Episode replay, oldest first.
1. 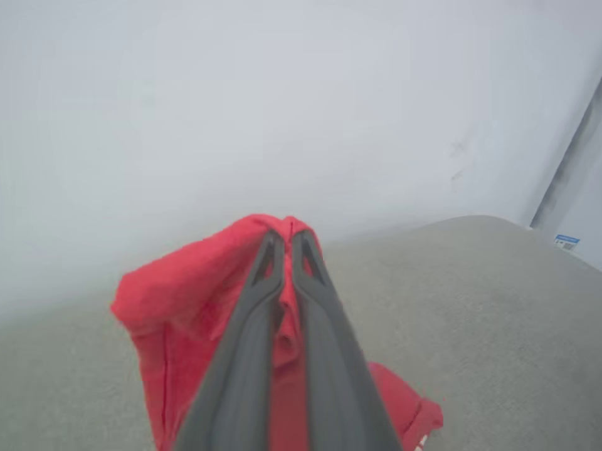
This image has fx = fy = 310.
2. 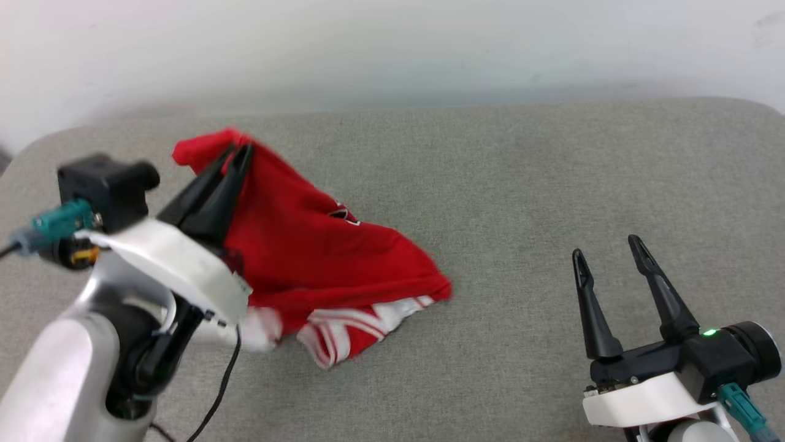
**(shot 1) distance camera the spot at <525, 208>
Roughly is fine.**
1.12m

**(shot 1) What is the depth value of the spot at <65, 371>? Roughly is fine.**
0.35m

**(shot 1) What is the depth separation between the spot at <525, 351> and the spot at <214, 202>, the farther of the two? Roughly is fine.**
0.21m

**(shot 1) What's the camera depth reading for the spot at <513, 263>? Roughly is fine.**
0.55m

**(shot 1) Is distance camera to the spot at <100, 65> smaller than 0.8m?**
yes

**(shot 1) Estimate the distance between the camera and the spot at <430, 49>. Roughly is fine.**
0.62m

